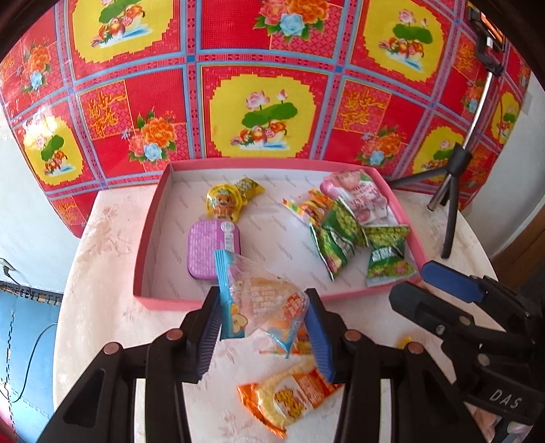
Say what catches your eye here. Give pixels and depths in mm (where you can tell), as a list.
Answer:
- orange snack packet (291, 395): 113 mm
- pink tray (170, 300): 135 mm
- yellow candy (224, 203): 219 mm
- purple tin (209, 249)
- pink packet (363, 200): 237 mm

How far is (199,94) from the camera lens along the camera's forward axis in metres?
0.19

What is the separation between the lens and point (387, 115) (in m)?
0.23

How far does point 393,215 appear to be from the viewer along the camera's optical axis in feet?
0.82

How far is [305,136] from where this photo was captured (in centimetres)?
24.5

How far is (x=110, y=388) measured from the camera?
0.04m

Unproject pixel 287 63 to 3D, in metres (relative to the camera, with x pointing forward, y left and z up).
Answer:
(0.174, -0.017, 0.157)

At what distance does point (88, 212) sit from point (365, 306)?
1.342 ft

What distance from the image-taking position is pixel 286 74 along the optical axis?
18.4 cm

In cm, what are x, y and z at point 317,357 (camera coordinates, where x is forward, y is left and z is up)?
(7.8, -2.0, -5.6)

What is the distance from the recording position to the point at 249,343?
15.4 centimetres

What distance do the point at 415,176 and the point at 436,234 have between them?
96 mm

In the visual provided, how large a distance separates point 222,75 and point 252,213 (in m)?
0.15

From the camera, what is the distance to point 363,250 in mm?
227

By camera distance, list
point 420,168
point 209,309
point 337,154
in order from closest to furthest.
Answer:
point 209,309 → point 337,154 → point 420,168

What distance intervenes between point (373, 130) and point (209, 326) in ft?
0.91

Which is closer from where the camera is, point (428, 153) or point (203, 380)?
point (203, 380)

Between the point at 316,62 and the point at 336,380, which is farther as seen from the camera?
the point at 316,62
